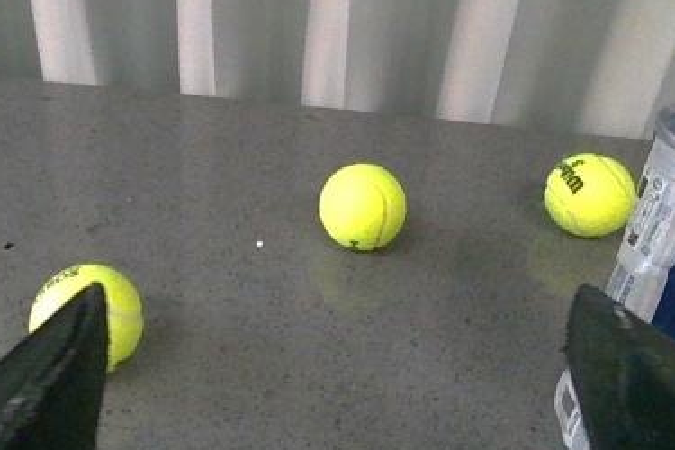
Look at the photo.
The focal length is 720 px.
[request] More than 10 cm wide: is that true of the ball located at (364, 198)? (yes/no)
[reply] No.
